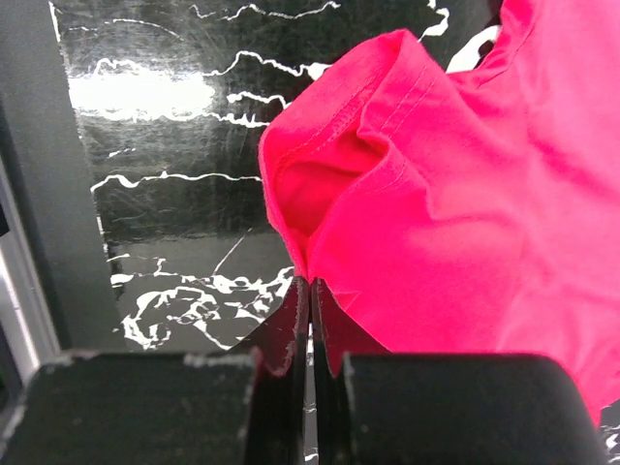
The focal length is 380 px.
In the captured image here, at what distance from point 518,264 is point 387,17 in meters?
0.15

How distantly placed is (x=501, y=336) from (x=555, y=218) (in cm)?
7.8

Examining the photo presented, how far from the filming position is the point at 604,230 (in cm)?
22.5

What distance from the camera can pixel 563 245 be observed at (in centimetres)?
22.2

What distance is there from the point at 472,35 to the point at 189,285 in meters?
0.18

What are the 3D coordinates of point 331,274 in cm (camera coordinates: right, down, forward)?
(0.9, 1.9, 18.9)

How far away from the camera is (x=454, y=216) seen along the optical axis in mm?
194

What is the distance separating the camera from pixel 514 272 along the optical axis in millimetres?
219

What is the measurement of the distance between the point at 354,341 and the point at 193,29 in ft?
0.46

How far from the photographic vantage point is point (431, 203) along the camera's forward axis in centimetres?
18.8

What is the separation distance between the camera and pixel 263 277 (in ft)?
0.66

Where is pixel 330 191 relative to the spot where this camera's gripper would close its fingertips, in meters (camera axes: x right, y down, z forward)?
(0.010, -0.040, 0.027)

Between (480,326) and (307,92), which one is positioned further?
(480,326)

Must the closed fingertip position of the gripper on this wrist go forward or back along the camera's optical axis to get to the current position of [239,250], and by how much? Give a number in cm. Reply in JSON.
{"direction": "forward", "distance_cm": 4.3}

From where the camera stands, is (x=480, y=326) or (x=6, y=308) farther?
(x=480, y=326)

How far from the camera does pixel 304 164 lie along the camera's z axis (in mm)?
171

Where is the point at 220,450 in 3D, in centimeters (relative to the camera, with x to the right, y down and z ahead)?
(-0.7, 1.7, 2.9)

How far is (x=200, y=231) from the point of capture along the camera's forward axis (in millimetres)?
184

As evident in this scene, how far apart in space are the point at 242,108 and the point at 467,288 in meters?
0.15

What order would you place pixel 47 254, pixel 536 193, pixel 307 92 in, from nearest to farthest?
pixel 307 92 → pixel 47 254 → pixel 536 193

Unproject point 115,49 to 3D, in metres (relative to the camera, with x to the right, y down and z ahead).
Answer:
(-0.079, -0.075, 0.150)

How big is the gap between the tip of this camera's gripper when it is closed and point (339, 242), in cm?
4.3

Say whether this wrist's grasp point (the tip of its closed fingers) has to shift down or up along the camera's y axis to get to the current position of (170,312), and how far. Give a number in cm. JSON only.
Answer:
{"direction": "down", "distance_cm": 2.0}

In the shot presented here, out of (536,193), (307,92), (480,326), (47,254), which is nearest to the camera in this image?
(307,92)

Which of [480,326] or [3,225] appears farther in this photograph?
[480,326]

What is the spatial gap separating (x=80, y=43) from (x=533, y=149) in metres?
0.21

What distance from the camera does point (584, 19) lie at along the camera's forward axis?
179 mm
